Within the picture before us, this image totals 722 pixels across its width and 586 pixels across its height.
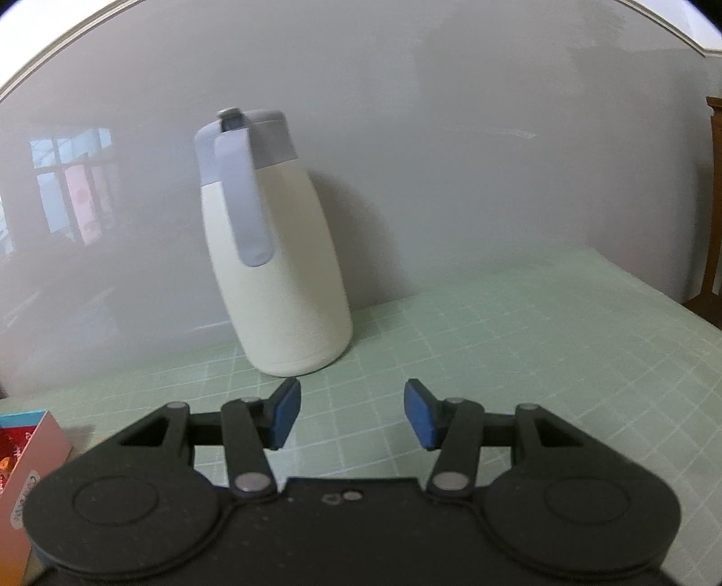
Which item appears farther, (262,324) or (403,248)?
(403,248)

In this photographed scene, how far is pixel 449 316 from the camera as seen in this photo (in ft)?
1.263

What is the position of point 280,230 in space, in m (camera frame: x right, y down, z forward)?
(-0.062, -0.065, 0.277)

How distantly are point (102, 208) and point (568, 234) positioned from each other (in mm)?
707

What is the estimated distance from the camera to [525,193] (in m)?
0.429

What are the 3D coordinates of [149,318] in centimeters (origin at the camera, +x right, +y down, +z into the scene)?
(-29.7, 1.7, 42.4)

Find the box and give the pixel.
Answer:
(32, 440)

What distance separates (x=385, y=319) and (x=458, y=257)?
0.473 ft

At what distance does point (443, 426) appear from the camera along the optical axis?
0.091m

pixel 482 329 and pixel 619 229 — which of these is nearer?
pixel 482 329

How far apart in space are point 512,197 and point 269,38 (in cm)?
39.1

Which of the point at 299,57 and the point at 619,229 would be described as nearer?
the point at 299,57

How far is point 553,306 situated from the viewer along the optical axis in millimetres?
355

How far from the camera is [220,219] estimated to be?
27.7 cm

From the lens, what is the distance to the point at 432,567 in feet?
0.121

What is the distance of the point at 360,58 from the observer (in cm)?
33.0

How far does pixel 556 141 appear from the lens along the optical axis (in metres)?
0.401

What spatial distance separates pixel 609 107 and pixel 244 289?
0.649 meters
